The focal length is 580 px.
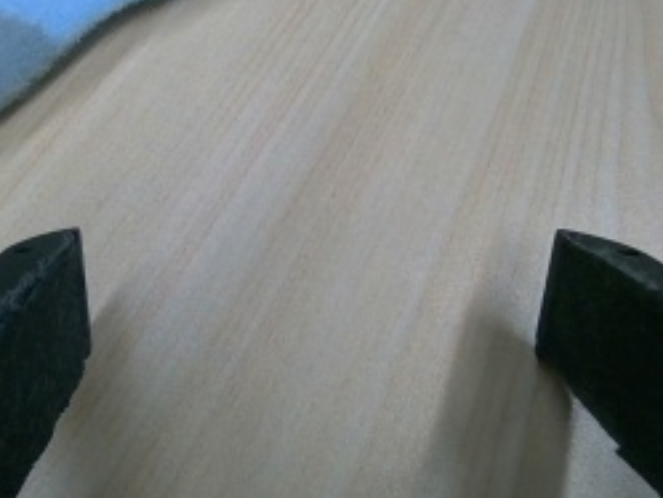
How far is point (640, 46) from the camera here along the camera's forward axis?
14.5cm

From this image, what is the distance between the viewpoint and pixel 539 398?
0.105 metres

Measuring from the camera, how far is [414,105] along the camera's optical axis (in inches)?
5.11

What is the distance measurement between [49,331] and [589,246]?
0.245 ft

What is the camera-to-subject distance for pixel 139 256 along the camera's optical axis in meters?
0.107

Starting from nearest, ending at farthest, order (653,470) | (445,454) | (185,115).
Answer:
(653,470) < (445,454) < (185,115)

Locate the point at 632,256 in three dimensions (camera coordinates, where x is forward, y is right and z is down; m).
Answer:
(0.083, 0.040, 0.001)

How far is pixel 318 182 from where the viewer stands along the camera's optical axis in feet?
0.388

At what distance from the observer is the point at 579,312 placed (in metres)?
0.086

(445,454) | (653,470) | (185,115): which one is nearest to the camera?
(653,470)

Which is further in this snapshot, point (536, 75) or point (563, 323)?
point (536, 75)

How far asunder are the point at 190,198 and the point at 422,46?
0.067 m

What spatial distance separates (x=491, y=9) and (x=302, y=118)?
59mm

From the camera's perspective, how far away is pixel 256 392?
0.324 feet

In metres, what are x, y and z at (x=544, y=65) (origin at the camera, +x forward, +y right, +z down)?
(0.139, 0.049, -0.043)

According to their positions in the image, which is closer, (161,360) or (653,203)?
(161,360)

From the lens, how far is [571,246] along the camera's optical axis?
3.41 inches

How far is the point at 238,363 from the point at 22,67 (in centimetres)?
7.8

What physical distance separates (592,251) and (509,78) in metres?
0.066

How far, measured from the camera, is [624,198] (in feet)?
0.410

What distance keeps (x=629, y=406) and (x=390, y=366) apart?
1.46 inches

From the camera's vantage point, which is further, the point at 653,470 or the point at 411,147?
the point at 411,147

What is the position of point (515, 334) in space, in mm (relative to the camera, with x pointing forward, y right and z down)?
(109, 33, 15)
